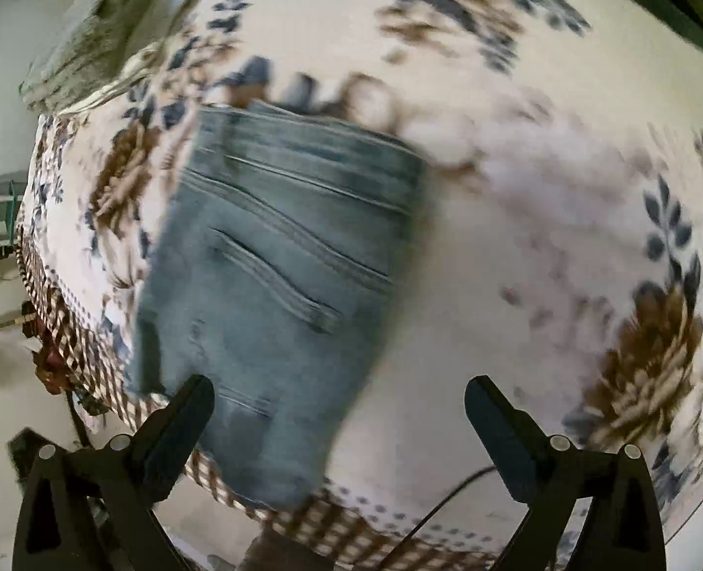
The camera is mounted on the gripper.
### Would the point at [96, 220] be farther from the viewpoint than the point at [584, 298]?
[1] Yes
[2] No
1

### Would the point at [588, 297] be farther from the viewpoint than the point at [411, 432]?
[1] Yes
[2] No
2

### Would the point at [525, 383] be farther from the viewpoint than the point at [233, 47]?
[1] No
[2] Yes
1

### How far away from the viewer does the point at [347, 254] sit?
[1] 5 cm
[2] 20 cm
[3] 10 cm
2

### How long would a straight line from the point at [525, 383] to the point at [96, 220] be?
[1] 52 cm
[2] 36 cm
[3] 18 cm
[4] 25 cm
1

